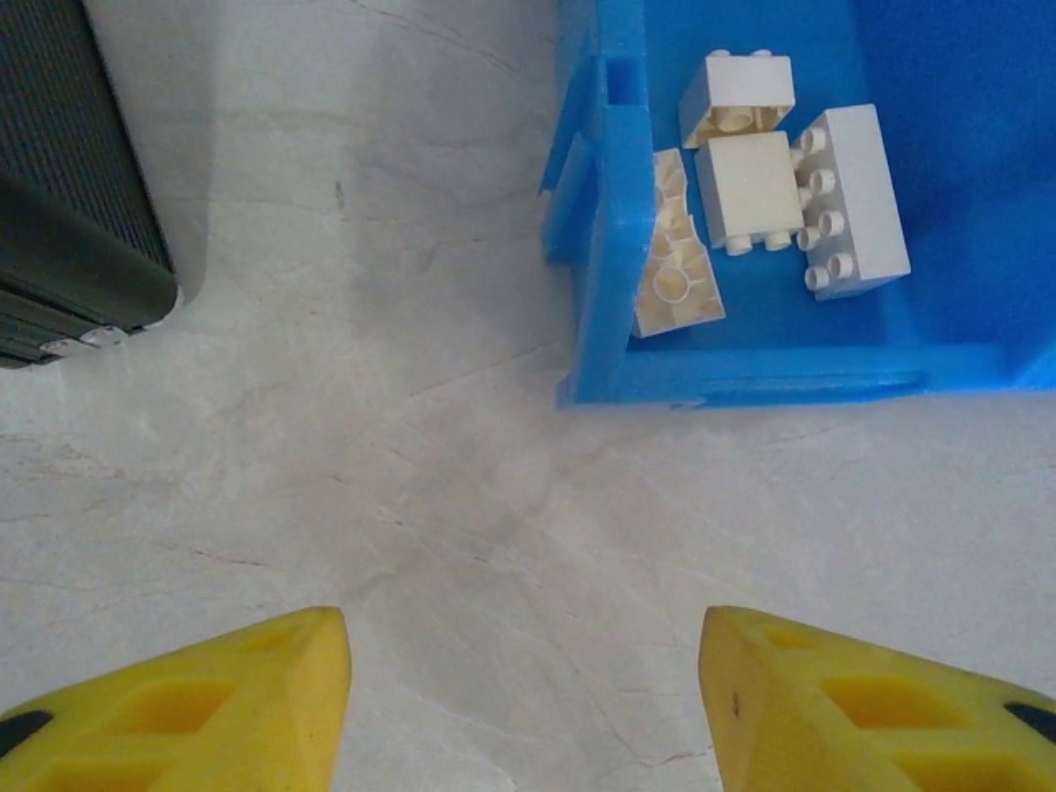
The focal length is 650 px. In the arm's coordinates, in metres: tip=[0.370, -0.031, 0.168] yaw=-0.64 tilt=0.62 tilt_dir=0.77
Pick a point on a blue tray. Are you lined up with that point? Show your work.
Blue tray: pixel (954, 73)
Spot straight below the gripper: (478, 557)
Error right in the image ~ 0.173 m
Error up in the image ~ 0.174 m
Image right, in the arm's axes = (cos(yaw), sin(yaw)) = (cos(-0.64), sin(-0.64)) = (0.802, -0.597)
Image up, in the arm's axes = (-sin(yaw), cos(yaw)) = (0.597, 0.802)
Move = error right * image right + error up * image up = 0.173 * (0.802, -0.597) + 0.174 * (0.597, 0.802) = (0.243, 0.036) m
Target = tip + move = (0.370, -0.031) + (0.243, 0.036) = (0.613, 0.005) m
Distance to move = sqrt(0.243**2 + 0.036**2) = 0.246 m
Lined up (within 0.02 m)? 0.246 >= 0.02, so no
